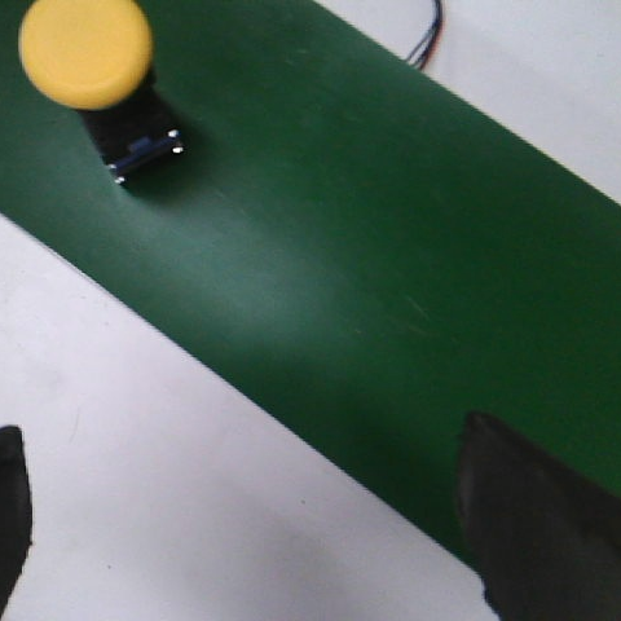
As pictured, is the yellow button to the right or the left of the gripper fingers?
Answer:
left
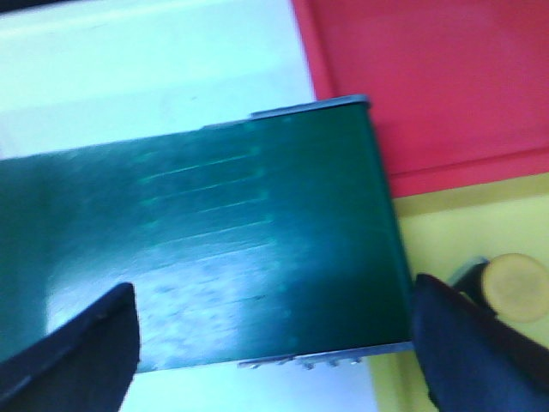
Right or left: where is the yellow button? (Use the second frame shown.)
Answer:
right
